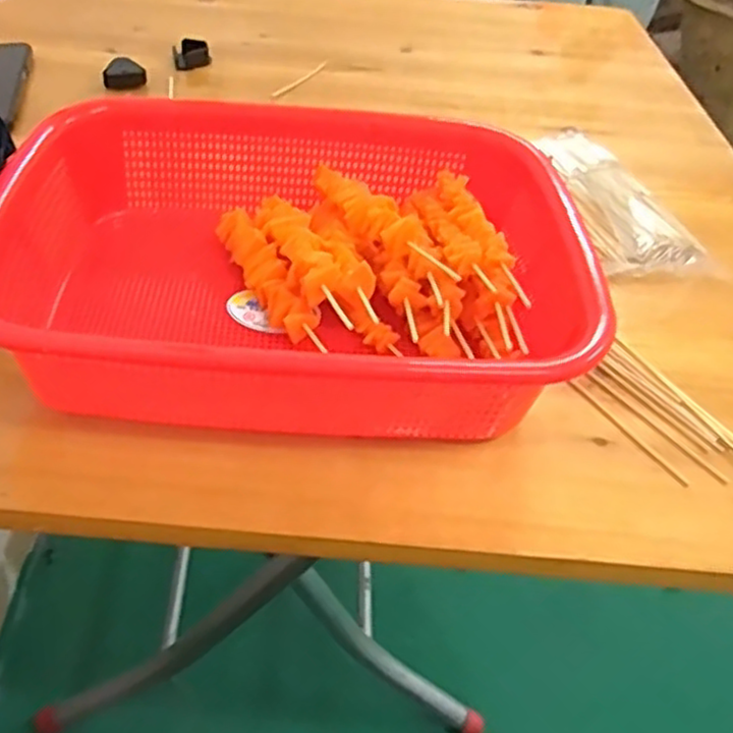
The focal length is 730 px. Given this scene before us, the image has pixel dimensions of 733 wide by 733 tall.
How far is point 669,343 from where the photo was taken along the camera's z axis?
493 millimetres

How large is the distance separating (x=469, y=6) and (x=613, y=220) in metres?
0.487

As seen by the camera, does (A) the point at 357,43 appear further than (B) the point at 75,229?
Yes

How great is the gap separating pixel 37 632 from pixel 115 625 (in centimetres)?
11.2

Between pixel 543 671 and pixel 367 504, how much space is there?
2.927ft

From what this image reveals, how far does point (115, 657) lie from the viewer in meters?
0.990

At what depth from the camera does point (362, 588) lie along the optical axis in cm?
98.4

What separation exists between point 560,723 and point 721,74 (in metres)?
1.751

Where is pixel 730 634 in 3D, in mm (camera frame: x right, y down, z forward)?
(540, 399, 1202)

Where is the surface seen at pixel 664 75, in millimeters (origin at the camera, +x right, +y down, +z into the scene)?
(309, -308, 784)

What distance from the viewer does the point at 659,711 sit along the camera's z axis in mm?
1126

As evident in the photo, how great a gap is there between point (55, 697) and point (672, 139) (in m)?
0.987

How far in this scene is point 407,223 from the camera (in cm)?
43.3

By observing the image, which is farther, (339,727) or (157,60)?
(339,727)

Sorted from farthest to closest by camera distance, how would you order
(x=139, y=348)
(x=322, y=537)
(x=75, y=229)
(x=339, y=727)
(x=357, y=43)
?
(x=339, y=727) → (x=357, y=43) → (x=75, y=229) → (x=322, y=537) → (x=139, y=348)

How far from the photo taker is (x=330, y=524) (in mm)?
368

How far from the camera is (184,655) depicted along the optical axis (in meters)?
0.865

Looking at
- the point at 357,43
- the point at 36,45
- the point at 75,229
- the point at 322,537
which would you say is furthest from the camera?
the point at 357,43

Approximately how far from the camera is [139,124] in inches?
18.65

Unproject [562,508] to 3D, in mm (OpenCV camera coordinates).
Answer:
(99, 72, 399)

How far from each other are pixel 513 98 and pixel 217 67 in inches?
11.66

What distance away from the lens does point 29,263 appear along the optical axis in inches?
15.89

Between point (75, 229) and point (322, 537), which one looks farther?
point (75, 229)
